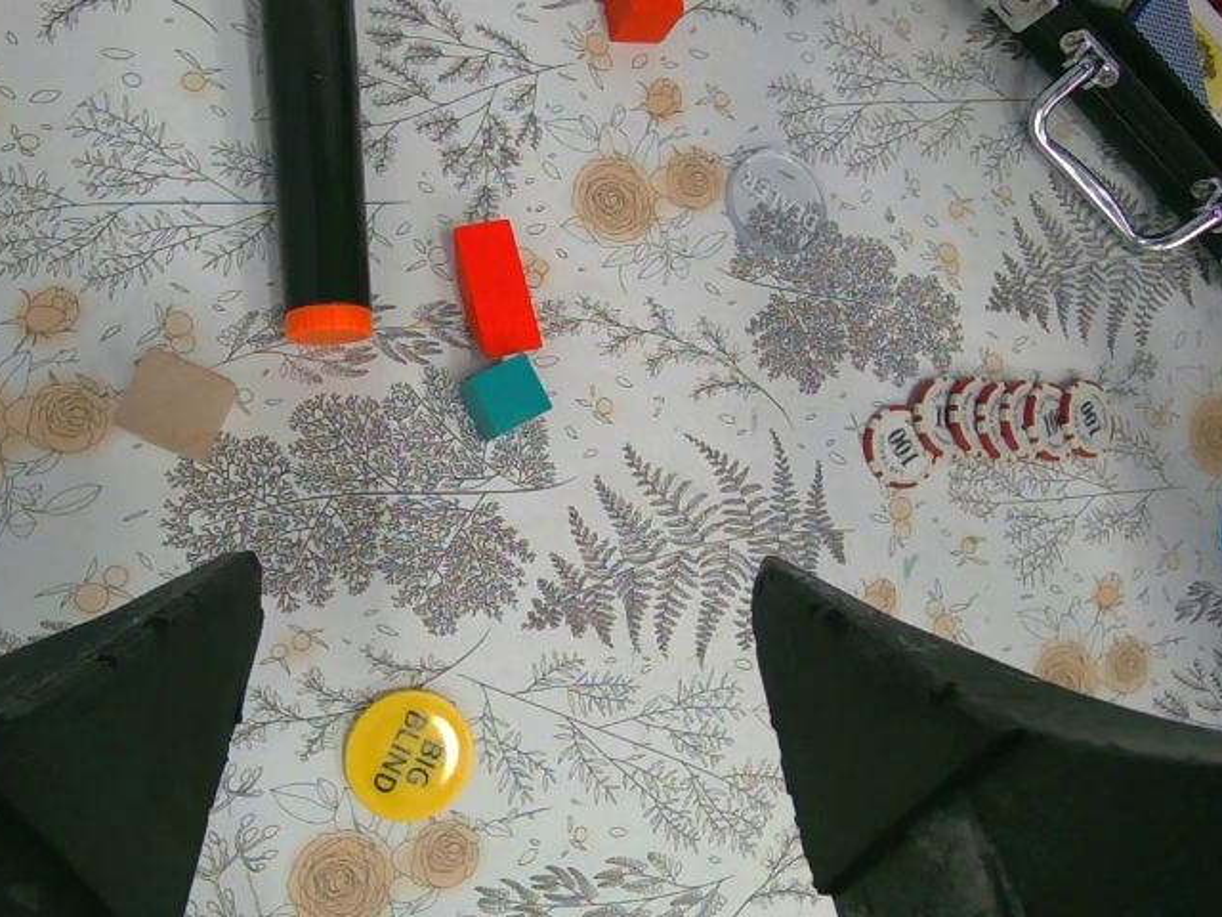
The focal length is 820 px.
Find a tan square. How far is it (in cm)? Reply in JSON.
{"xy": [178, 400], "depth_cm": 29.8}
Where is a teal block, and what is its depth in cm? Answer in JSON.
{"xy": [505, 396], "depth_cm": 31.9}
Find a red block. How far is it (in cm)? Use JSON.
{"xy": [499, 306], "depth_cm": 33.0}
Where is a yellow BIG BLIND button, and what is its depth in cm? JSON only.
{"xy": [409, 749], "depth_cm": 31.9}
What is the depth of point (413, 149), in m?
0.343
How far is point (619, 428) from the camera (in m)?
0.357
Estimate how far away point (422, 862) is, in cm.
32.2
